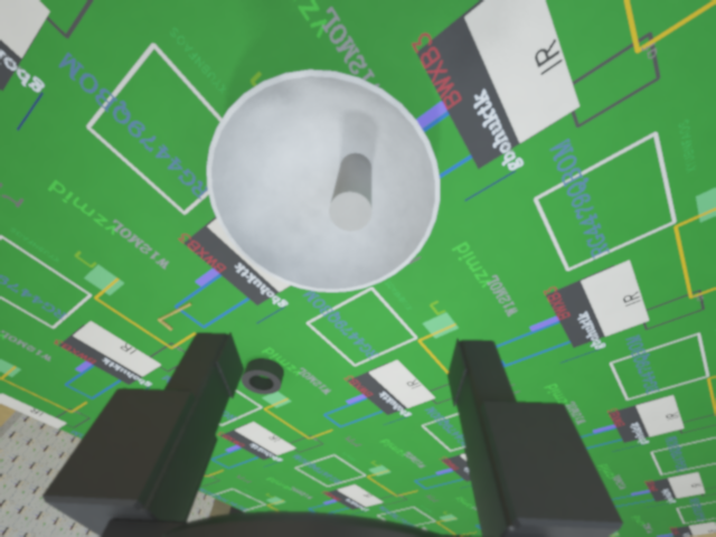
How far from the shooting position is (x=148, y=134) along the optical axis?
0.263m

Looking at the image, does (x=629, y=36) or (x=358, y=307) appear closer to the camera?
(x=629, y=36)

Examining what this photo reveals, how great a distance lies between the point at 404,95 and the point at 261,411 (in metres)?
0.462

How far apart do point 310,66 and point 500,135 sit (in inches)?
6.00

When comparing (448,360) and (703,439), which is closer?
(448,360)

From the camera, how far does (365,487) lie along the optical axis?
63.4cm

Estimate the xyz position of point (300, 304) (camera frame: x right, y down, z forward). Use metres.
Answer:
(-0.064, 0.041, 0.365)

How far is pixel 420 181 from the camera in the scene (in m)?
0.243

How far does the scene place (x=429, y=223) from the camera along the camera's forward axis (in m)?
0.240

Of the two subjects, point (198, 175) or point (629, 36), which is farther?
point (198, 175)

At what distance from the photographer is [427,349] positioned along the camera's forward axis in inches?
15.74

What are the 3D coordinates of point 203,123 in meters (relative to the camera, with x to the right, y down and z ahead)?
(-0.122, -0.114, 0.257)

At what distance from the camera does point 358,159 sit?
0.816ft

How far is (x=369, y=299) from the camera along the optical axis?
0.356 metres

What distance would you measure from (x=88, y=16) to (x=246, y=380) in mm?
374

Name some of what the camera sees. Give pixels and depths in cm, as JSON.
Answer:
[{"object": "cylinder", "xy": [352, 194], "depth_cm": 19.6}, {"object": "bowl", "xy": [297, 172], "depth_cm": 27.3}, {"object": "hex key", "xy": [171, 313], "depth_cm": 37.5}]

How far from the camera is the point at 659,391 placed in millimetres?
431

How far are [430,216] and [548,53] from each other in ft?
0.442
